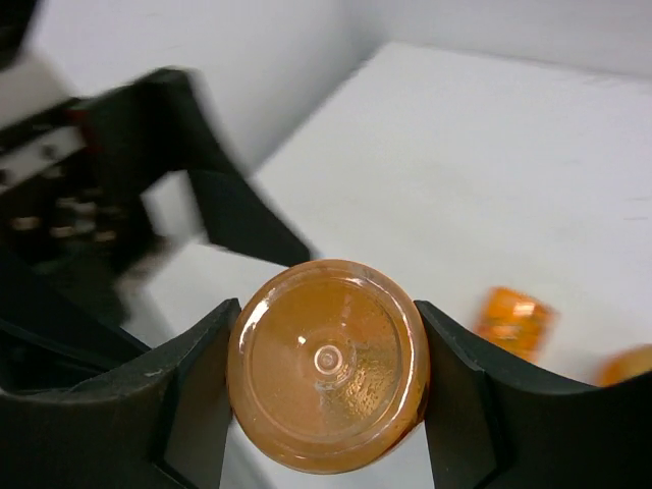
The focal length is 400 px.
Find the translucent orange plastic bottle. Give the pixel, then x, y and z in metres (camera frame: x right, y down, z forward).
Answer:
[326,366], at (-0.001, 0.036, 0.122)

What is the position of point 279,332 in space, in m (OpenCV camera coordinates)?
(-0.016, 0.027, 0.126)

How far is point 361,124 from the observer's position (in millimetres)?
711

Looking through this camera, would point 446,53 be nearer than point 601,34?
No

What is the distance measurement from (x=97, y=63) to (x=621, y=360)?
783 mm

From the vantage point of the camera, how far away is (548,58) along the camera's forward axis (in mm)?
588

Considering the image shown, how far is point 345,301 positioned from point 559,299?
0.385m

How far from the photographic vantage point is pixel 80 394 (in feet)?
0.220

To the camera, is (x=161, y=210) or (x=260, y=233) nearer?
(x=260, y=233)

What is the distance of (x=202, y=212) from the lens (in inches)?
8.95

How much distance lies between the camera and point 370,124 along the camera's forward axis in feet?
2.304

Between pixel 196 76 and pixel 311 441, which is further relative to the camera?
pixel 196 76

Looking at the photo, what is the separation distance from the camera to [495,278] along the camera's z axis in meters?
0.466

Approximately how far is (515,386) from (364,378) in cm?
5.8

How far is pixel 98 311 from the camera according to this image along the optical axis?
0.185 m

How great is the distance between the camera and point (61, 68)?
2.014ft

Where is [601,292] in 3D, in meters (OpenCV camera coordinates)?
(0.282, 0.048, 0.414)

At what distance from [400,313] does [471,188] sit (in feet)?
1.525
